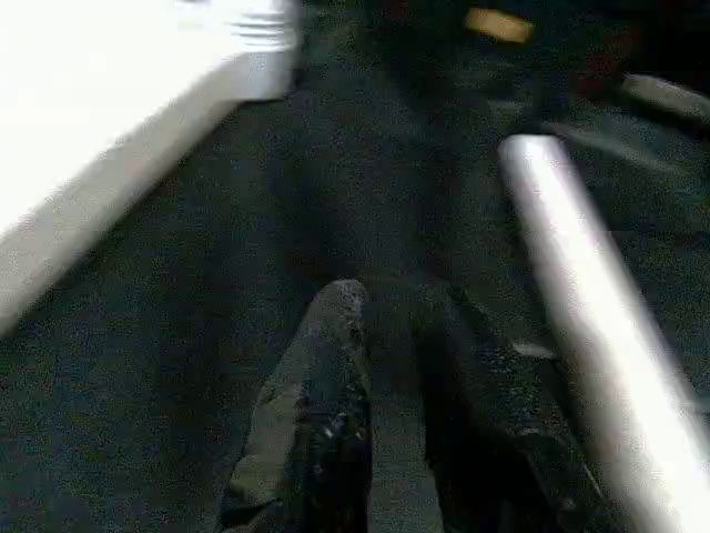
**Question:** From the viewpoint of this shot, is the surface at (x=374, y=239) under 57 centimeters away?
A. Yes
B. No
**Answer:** A

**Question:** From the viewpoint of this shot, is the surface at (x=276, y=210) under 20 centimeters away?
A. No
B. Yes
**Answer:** A

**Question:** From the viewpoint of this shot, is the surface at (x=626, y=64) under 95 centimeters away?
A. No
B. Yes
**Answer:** B

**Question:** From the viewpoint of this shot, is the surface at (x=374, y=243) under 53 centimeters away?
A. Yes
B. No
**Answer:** A

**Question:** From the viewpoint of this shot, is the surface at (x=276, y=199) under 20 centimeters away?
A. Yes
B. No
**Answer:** B

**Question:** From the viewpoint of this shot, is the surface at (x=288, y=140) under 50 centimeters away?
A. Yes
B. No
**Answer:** A

